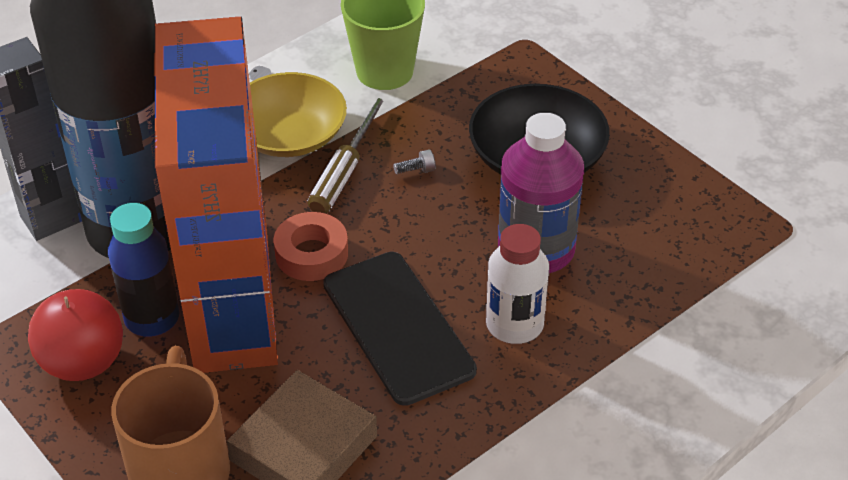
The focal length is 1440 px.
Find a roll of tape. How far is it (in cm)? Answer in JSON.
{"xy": [307, 231], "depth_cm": 119.8}
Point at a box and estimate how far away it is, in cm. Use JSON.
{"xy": [302, 433], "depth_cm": 103.7}
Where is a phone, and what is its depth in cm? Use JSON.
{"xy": [399, 328], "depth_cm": 112.8}
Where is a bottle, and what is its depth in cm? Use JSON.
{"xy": [142, 272], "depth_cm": 108.1}
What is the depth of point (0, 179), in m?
2.605
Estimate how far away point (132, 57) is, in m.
1.050
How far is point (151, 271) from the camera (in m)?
1.085
